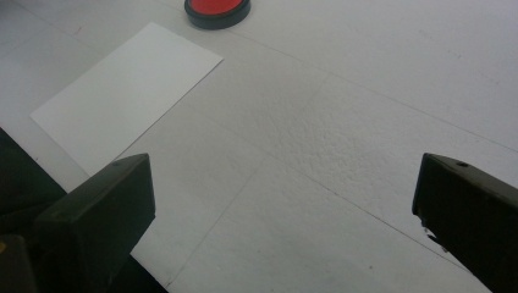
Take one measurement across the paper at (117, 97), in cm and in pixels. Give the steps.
Actual size ≈ 14.7 cm
Endpoints: (61, 147), (184, 39)
Size in pixels = √((184 - 61)² + (147 - 39)²) = 164 px
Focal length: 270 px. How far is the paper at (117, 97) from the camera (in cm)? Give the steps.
Depth = focal length · actual size / size in pixels = 270 · 14.7 / 164 = 24.2 cm
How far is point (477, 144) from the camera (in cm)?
18.2
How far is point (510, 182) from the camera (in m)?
0.168
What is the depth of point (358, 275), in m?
0.152
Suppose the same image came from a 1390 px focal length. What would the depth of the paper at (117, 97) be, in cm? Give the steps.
Depth = focal length · actual size / size in pixels = 1390 · 14.7 / 164 = 124.6 cm
